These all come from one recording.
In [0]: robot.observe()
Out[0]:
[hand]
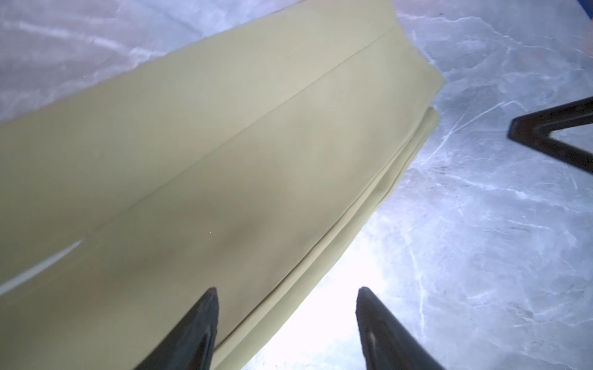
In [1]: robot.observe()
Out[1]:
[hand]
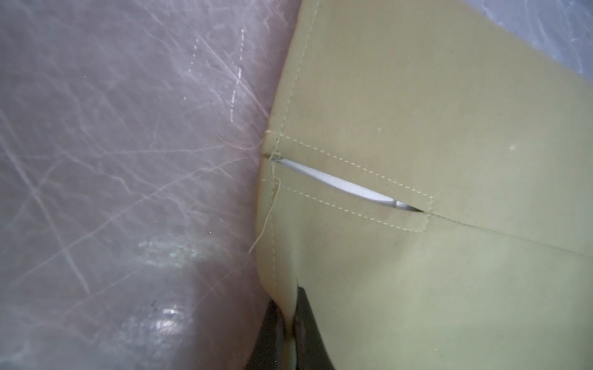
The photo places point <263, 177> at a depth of 10 cm.
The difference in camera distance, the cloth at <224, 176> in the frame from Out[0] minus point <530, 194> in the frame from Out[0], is -5 cm.
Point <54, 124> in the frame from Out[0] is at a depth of 16 cm.
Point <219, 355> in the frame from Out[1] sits 9 cm from the camera.
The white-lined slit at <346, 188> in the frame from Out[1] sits 10 cm from the camera.
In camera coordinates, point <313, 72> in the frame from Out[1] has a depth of 10 cm.
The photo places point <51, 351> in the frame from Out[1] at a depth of 8 cm.
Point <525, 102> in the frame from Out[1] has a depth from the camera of 12 cm.
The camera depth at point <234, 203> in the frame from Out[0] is 18 cm.
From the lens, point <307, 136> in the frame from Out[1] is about 10 cm away.
